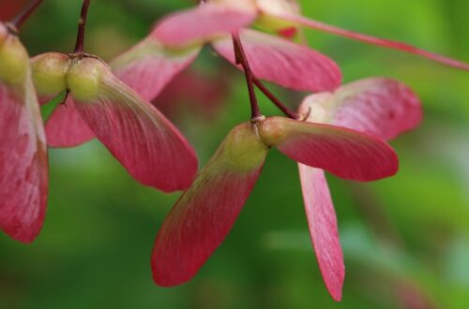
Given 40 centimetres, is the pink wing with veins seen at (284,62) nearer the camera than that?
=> Yes
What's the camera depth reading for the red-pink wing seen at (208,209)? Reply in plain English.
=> 16.2 centimetres from the camera.
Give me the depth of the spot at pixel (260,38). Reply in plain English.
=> Roughly 17.2 centimetres from the viewpoint.
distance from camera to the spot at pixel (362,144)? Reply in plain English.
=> 15.7 centimetres or so.
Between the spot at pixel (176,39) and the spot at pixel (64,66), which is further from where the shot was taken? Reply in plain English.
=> The spot at pixel (64,66), by depth.
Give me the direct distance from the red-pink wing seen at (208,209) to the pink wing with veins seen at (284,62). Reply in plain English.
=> They're about 2.1 centimetres apart.
